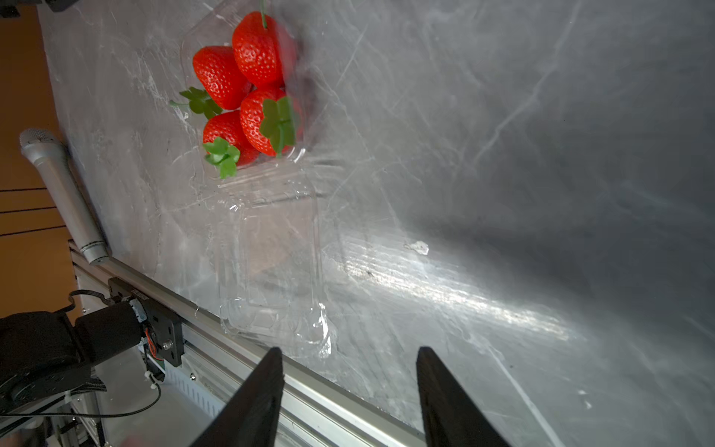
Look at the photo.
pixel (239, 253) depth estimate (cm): 24.0
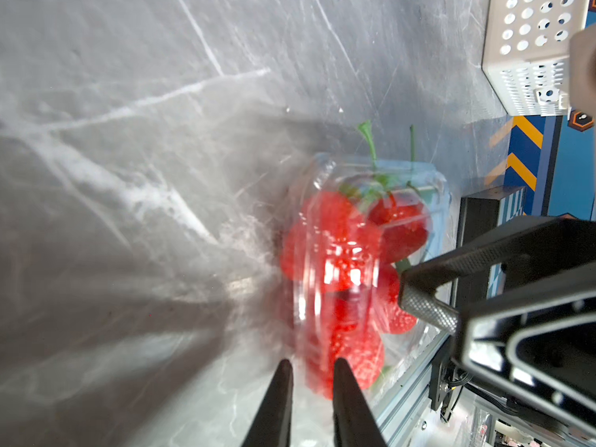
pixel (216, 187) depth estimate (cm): 9.2
